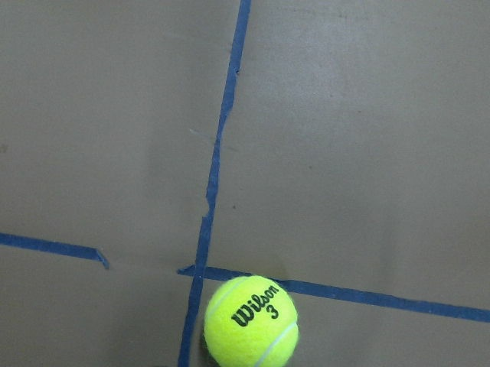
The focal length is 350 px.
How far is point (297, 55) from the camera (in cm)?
32.1
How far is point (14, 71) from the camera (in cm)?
32.8
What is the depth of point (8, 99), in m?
0.33
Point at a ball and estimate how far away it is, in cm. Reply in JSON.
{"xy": [250, 317], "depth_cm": 23.3}
